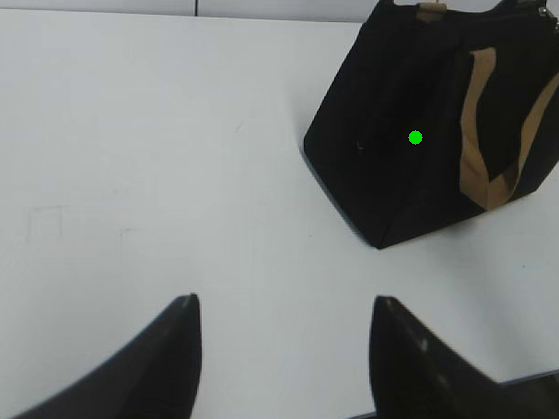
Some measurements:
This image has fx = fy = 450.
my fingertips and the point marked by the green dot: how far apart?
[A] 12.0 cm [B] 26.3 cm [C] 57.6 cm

[B] 26.3 cm

